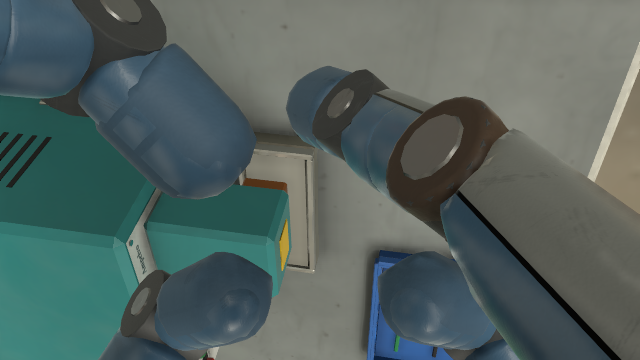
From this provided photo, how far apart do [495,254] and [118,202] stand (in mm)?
337

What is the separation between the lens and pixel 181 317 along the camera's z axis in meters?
0.145

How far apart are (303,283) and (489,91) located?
0.274 meters

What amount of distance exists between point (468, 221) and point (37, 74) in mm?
69

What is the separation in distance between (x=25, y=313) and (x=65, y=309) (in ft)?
0.120

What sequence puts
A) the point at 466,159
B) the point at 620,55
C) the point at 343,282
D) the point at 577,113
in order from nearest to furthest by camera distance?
1. the point at 466,159
2. the point at 620,55
3. the point at 577,113
4. the point at 343,282

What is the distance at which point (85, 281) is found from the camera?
38.8 centimetres

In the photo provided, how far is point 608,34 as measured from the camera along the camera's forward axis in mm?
376

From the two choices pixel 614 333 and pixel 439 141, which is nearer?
pixel 614 333

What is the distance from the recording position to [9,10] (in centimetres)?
8.8

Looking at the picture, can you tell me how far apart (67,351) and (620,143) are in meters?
1.267

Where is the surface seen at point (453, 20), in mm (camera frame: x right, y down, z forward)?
(85, -101, 387)

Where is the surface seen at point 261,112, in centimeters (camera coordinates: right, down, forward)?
(-4.4, -5.1, 46.4)

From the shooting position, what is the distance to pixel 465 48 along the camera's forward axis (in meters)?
0.399

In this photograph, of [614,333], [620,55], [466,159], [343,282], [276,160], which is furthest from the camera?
[343,282]

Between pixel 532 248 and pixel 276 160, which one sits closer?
pixel 532 248

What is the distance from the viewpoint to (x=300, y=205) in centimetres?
49.5

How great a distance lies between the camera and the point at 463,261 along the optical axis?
86mm

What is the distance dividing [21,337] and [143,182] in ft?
0.551

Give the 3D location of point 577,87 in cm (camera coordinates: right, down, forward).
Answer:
(17.0, -6.1, 40.3)

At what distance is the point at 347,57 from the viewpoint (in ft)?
1.374

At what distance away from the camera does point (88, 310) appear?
1.349ft

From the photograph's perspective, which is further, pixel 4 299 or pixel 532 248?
pixel 4 299
